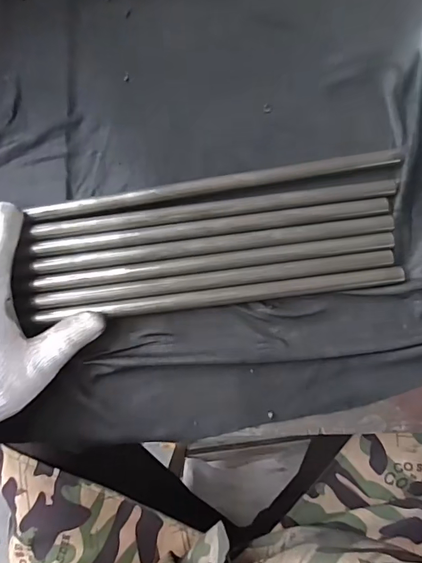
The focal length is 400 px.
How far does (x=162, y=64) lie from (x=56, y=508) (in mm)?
417

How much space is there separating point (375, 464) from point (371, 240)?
24.5cm

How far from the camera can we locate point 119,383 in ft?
1.08

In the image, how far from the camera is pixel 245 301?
0.33 meters

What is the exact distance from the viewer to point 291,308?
0.33m

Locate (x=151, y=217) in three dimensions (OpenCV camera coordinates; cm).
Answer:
(-4.8, -5.2, 32.7)

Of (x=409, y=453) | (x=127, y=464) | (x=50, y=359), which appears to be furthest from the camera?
(x=127, y=464)

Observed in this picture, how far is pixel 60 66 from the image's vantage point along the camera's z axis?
1.146 feet

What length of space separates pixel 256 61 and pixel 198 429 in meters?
0.31

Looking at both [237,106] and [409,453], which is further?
[409,453]

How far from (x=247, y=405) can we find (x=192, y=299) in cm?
9.5

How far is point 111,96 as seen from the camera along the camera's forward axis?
348 millimetres

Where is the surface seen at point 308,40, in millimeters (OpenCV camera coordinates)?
(85, -209, 343)

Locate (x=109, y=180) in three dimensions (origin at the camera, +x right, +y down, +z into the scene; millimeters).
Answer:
(-88, -87, 347)

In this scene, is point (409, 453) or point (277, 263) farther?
point (409, 453)

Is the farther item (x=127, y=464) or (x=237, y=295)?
(x=127, y=464)

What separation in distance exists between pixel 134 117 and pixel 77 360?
210 mm

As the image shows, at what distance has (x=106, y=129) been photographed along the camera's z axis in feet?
1.14

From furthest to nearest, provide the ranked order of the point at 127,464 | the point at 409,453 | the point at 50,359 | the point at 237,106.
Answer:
the point at 127,464 > the point at 409,453 > the point at 237,106 > the point at 50,359

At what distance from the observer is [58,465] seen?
397mm

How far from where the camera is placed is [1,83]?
34.8 cm

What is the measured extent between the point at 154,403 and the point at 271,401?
0.307ft

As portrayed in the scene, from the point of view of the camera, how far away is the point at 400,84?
1.095ft
